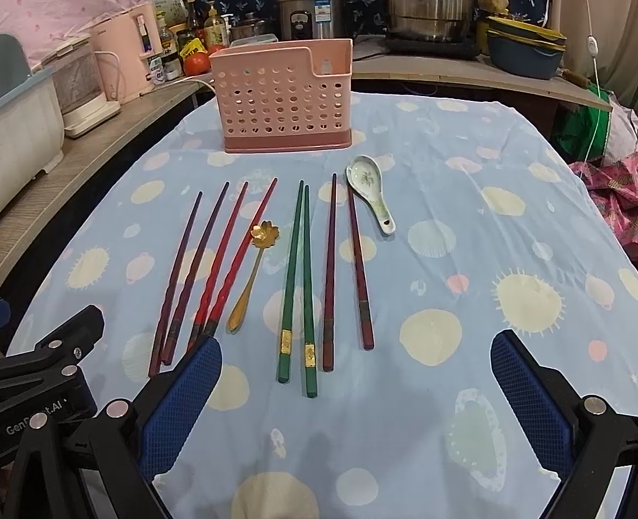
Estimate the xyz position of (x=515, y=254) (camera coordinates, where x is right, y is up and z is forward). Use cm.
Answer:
(18.5, 0.4, 27.6)

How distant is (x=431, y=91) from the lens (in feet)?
2.23

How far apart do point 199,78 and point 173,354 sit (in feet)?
2.38

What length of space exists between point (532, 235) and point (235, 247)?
0.991 feet

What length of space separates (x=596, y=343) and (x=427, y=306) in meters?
0.15

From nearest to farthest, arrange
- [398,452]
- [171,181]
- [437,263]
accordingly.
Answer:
[398,452] < [437,263] < [171,181]

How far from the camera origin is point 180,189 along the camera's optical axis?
1.328 feet

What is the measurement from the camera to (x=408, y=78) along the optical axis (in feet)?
2.16

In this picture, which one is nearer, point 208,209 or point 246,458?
point 246,458

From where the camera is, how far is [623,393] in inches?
6.36

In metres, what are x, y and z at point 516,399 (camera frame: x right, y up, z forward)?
(0.060, -0.045, 0.084)

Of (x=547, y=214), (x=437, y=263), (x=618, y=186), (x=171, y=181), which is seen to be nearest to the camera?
(x=437, y=263)

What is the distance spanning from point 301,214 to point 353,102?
1.130ft

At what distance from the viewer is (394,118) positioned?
0.51 meters

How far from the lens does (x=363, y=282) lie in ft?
0.89

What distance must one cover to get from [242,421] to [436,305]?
16.9cm

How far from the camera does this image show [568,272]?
251 millimetres

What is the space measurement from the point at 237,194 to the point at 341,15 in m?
0.85

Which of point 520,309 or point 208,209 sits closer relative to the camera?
point 520,309

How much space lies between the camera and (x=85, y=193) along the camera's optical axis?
445 millimetres

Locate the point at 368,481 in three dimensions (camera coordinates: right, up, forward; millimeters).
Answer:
(25, -133, 166)

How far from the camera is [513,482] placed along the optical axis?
0.479 feet

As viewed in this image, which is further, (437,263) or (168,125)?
(168,125)
